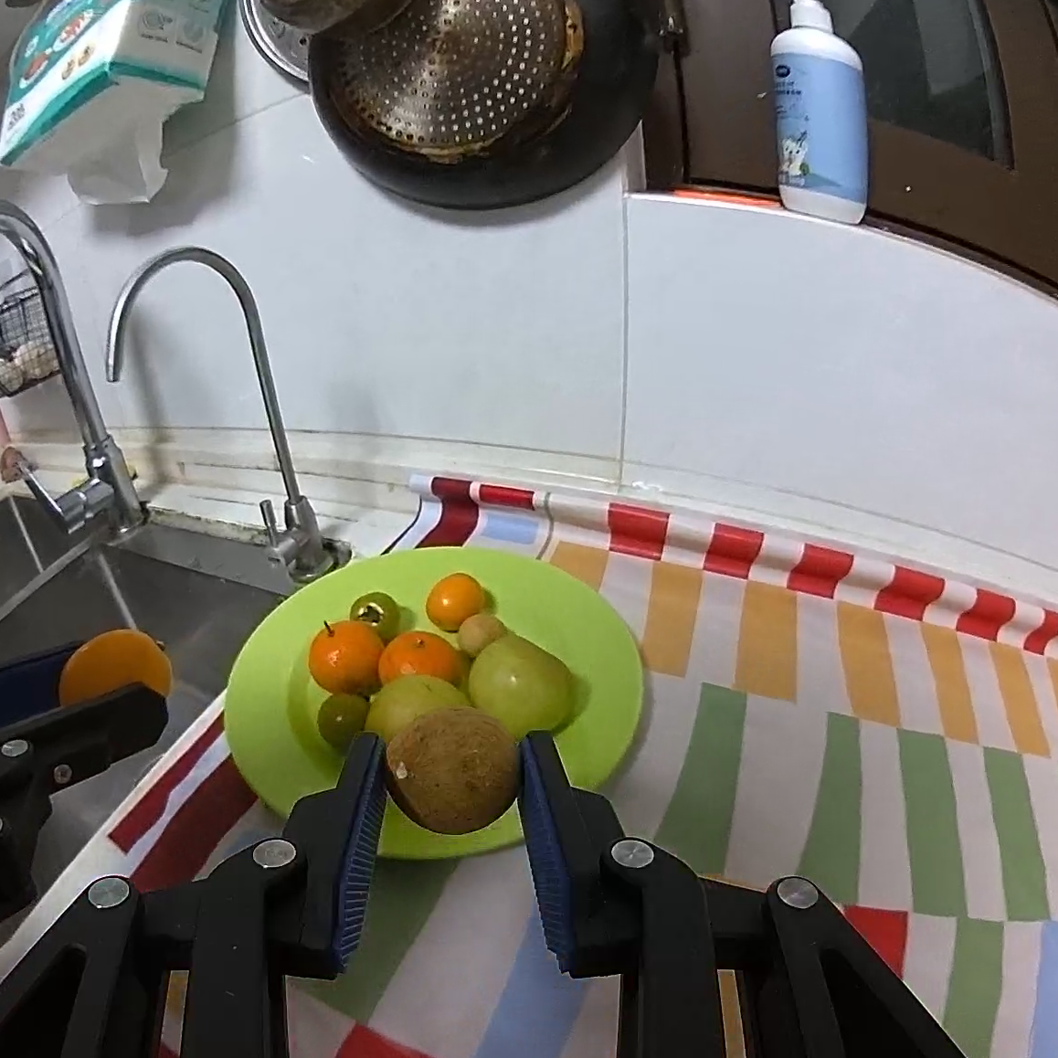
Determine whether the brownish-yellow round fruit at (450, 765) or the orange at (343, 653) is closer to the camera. brownish-yellow round fruit
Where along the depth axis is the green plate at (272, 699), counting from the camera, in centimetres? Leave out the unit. 28.7
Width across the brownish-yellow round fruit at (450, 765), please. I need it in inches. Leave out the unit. 1.0
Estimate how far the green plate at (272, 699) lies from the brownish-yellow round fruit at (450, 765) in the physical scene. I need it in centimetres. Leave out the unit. 20.7
